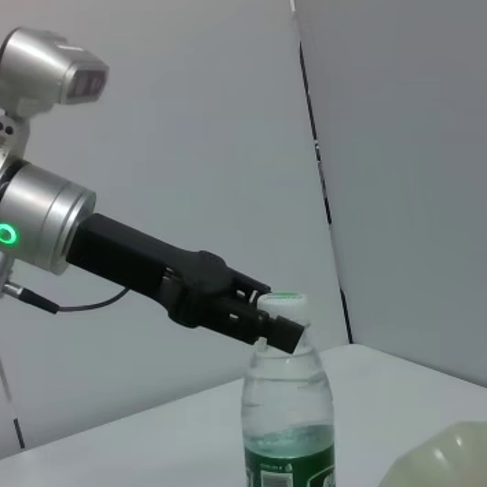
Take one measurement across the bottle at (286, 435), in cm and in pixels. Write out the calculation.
Physical size ≈ 5.6 cm
Edge pixels: (244, 437), (332, 434)
Size in pixels = √((332 - 244)² + (437 - 434)²) = 88 px
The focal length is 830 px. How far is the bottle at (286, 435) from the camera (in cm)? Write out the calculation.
Depth = focal length · physical size / size in pixels = 830 · 5.6 / 88 = 52.8 cm
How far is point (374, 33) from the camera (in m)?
0.823
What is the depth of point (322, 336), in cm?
102.9
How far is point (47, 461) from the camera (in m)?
0.846
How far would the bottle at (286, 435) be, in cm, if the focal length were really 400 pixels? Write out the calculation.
Depth = focal length · physical size / size in pixels = 400 · 5.6 / 88 = 25.5 cm
